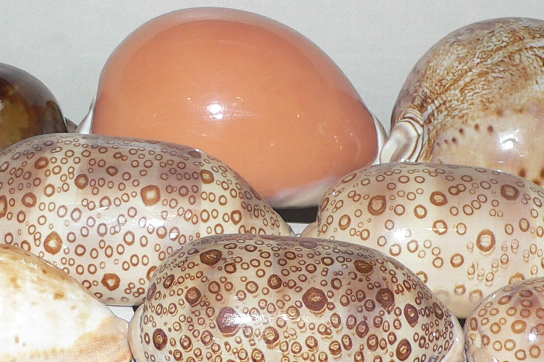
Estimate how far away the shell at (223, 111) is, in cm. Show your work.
Opposite edges: (117, 49), (378, 156)
True size ~ 10.1 cm
Apparent size = sqrt((378 - 117)**2 + (156 - 49)**2) = 282 px
Focal length ~ 1160 px
Depth = focal length * true size / apparent size = 1160 * 10.1 / 282 = 41.5 cm
